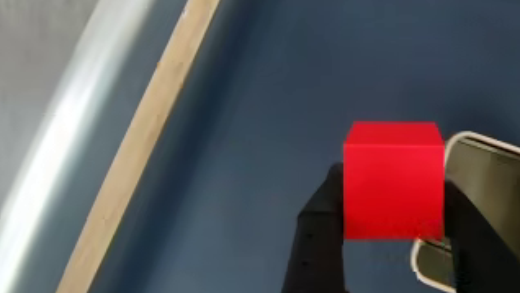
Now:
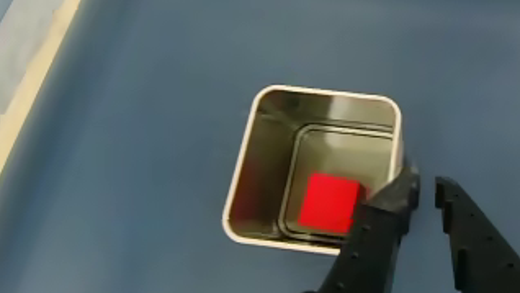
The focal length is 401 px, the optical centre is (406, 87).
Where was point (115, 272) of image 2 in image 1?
[295, 171]
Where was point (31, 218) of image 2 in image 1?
[223, 111]
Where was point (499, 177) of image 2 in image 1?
out of view
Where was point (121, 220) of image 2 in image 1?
[299, 127]
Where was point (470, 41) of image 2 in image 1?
out of view
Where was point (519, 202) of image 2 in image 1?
out of view
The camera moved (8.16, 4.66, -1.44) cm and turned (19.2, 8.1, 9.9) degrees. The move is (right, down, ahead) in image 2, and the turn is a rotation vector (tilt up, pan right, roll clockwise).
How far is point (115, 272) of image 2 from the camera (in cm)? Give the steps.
Match in image 1: (295, 171)
Lens distortion: small
With the camera's turn undone = (295, 171) rotated by (-19.2, -8.1, -9.9) degrees = (241, 366)
Disparity in x = 241 − 115 = 126 px
Pixels from centre = 241 − 406 = -165 px
Depth = (focal length × move right − pixels from centre × move ahead) ÷ disparity = (401 × 8.16 − (-165) × (-1.44)) ÷ 126 = (3272.16 − 237.6) ÷ 126 = 3034.56 ÷ 126 = 24.1 cm
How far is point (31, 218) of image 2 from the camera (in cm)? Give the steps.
Match in image 1: (223, 111)
Lens distortion: small
With the camera's turn undone = (223, 111) rotated by (-19.2, -8.1, -9.9) degrees = (147, 307)
Disparity in x = 147 − 31 = 116 px
Pixels from centre = 147 − 406 = -259 px
Depth = (focal length × move right − pixels from centre × move ahead) ÷ disparity = (401 × 8.16 − (-259) × (-1.44)) ÷ 116 = (3272.16 − 372.96) ÷ 116 = 2899.2 ÷ 116 = 25.0 cm
